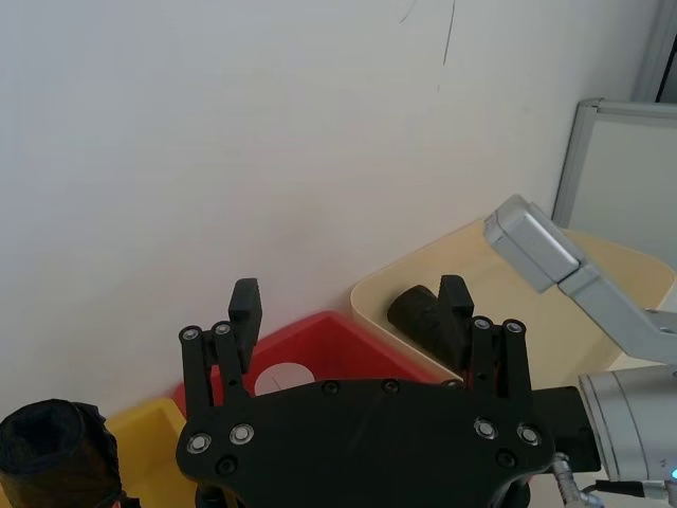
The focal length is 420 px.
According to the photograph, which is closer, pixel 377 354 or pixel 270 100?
pixel 270 100

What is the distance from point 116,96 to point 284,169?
0.466 feet

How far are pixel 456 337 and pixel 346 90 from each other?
11.33 inches

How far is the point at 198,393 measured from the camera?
0.14 m

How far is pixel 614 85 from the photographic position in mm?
807

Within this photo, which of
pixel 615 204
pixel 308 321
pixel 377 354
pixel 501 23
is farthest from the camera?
pixel 615 204

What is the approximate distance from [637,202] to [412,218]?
44.7 centimetres

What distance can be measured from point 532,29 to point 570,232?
280mm

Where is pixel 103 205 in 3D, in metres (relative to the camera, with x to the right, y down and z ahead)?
(-0.156, -0.033, 0.276)

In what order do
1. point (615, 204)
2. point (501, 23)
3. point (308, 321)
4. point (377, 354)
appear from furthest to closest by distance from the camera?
1. point (615, 204)
2. point (501, 23)
3. point (308, 321)
4. point (377, 354)

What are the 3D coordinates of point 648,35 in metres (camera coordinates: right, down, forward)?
(0.645, -0.455, 0.856)

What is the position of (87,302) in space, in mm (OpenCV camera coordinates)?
(-174, 33, 288)

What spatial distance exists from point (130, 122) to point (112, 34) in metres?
0.05

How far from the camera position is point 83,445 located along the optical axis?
8.28 inches

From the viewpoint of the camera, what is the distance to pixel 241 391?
0.14 meters

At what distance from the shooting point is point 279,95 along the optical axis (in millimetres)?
334

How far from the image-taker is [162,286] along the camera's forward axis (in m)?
0.32

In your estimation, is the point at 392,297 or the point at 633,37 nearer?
the point at 392,297

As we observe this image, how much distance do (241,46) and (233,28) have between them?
0.042ft

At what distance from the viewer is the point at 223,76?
0.981 feet

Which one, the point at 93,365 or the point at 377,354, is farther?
the point at 377,354

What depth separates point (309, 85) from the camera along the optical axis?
349 millimetres

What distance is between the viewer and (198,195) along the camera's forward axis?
319 mm
